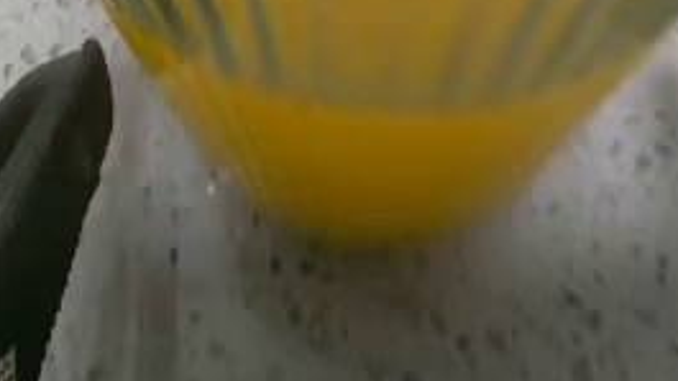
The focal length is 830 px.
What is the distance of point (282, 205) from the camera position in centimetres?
13.9

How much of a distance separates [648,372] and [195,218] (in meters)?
0.077

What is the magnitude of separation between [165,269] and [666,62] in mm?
97

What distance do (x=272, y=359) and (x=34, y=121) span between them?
0.054 metres

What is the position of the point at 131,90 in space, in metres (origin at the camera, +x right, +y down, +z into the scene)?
(-0.037, -0.018, 0.149)

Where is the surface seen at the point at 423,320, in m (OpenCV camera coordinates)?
(0.014, 0.021, 0.136)

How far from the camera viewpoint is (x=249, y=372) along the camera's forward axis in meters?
0.133

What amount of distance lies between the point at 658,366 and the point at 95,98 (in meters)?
0.096

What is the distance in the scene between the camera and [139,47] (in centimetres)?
13.9

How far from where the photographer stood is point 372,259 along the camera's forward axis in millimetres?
139

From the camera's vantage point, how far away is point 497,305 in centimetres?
13.7

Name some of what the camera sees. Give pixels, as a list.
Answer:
- liquid [387,39]

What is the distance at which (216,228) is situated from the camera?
140mm

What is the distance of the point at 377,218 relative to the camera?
13.7 centimetres

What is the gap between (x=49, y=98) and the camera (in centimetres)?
10.7
